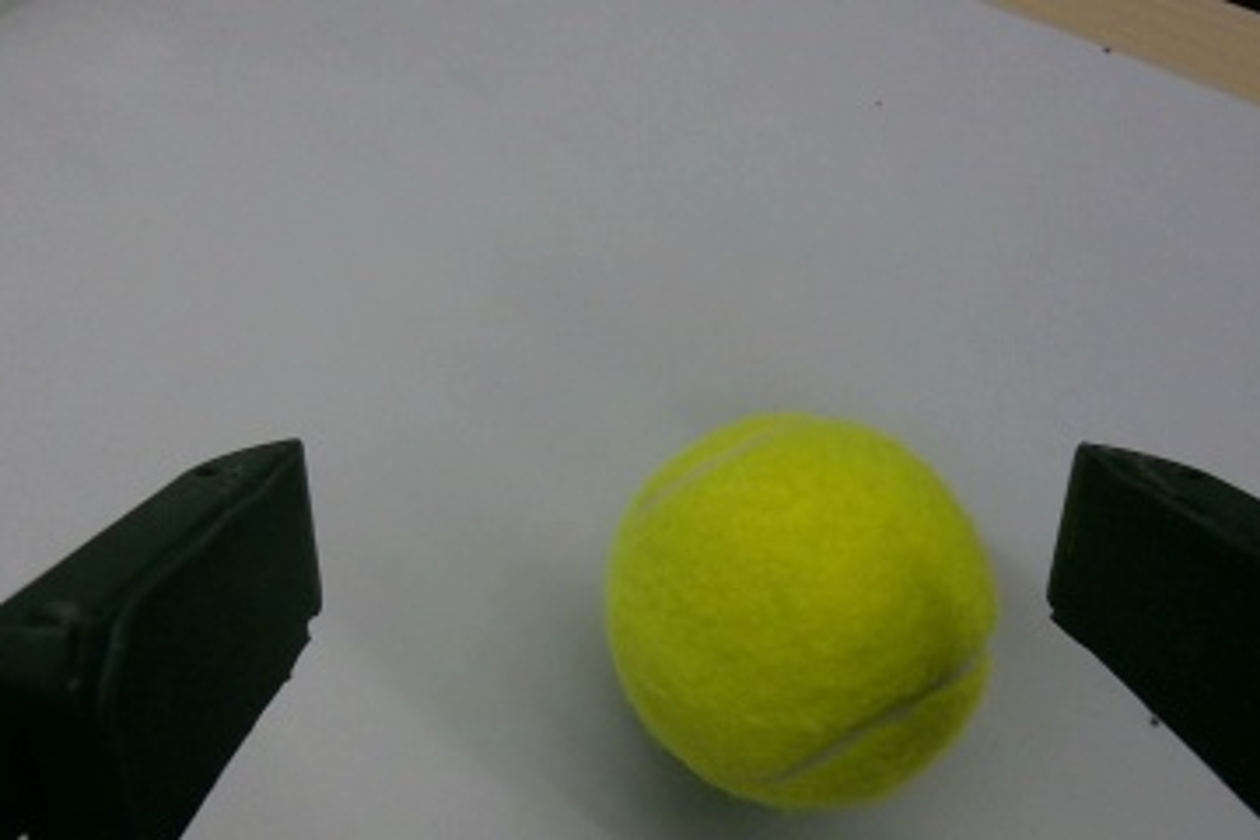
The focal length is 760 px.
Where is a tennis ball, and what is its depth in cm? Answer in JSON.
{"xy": [803, 589], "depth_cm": 11.1}
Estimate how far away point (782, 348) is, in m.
0.205
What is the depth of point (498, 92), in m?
0.252
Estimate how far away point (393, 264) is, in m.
0.219
